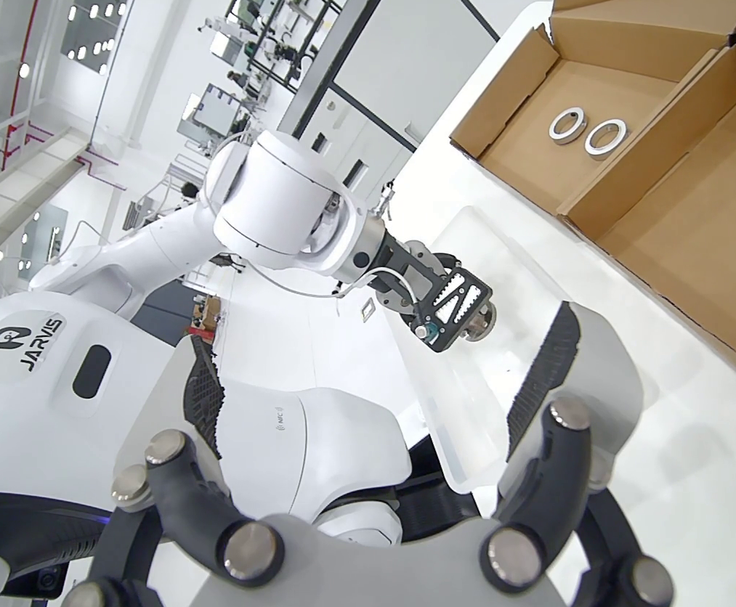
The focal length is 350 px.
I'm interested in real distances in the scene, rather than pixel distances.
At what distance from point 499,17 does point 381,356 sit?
2223 mm

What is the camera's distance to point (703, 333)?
0.243m

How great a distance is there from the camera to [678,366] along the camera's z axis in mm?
285

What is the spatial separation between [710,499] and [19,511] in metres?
0.573

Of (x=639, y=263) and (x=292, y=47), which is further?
(x=292, y=47)

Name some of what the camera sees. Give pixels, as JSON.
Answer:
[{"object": "rings", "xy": [566, 123]}]

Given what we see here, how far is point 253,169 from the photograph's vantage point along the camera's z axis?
11.10 inches

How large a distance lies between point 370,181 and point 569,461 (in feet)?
3.667

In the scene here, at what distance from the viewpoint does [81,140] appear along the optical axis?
18.585 feet

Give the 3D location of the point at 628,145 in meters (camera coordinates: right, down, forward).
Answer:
(0.261, -0.161, 0.332)

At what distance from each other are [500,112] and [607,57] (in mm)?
171

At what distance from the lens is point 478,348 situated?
0.483 meters

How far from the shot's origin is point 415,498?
535mm

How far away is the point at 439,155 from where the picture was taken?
29.38 inches

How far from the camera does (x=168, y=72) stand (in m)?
5.304

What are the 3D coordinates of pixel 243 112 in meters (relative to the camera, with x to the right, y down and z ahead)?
(-1.821, -2.728, 5.075)

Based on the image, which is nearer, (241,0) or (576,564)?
(576,564)

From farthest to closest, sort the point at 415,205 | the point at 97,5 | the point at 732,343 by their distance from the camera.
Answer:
the point at 97,5 > the point at 415,205 > the point at 732,343
